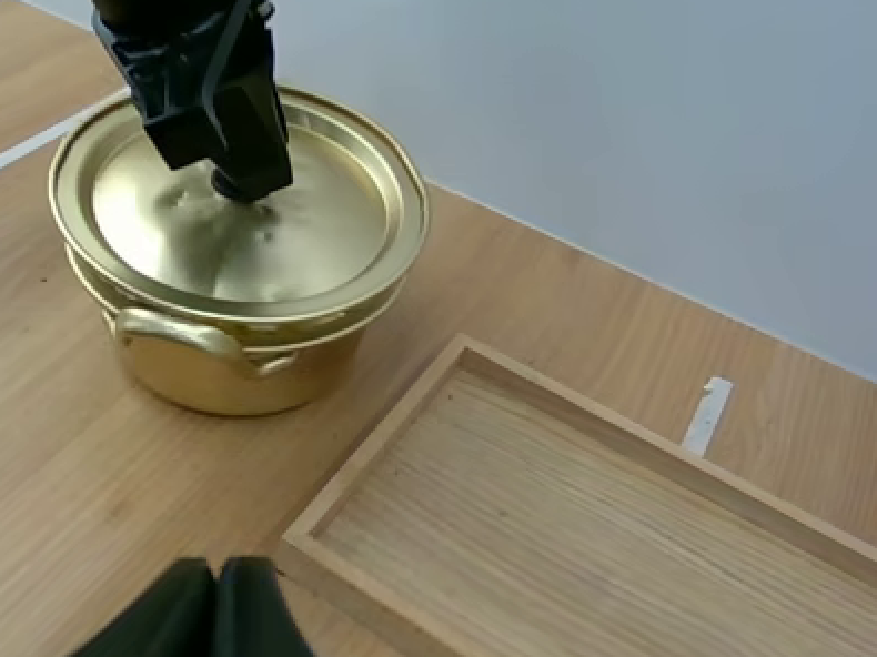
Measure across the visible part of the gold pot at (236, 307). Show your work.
Actual size ~ 15.2 cm
Edge pixels: (73, 262), (421, 243)
Apparent size = sqrt((421 - 73)**2 + (262 - 243)**2) = 349 px
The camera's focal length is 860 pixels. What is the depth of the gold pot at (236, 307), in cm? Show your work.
Depth = focal length * actual size / apparent size = 860 * 15.2 / 349 = 37.5 cm
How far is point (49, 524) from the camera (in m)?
0.369
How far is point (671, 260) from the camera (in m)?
0.521
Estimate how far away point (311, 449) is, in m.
0.414
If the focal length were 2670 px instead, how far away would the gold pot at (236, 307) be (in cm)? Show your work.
Depth = focal length * actual size / apparent size = 2670 * 15.2 / 349 = 116.3 cm
